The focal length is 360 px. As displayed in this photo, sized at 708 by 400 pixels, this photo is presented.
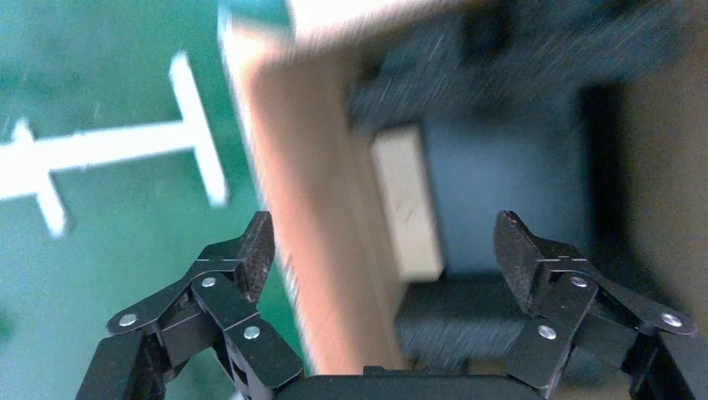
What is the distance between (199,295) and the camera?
0.340 feet

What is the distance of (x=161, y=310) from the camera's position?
0.099 m

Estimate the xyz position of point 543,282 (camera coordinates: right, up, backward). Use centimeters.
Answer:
(6.2, -2.6, -11.9)

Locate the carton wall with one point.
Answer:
(310,209)

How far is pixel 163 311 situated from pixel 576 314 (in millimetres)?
108

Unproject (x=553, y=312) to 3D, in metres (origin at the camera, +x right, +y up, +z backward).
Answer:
(0.050, -0.027, -0.092)

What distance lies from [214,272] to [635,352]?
12.2cm

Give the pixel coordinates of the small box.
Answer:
(407, 204)

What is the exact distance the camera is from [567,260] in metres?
0.120

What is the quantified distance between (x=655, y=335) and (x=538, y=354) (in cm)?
3.6

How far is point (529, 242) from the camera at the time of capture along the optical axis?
0.131 meters

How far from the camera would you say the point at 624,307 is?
0.321 ft

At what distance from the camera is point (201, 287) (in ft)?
0.351

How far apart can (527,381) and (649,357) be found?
0.141ft

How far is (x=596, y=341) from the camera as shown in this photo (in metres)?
0.101

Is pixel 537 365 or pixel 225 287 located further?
pixel 225 287

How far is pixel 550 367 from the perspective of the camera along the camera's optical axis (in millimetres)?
75
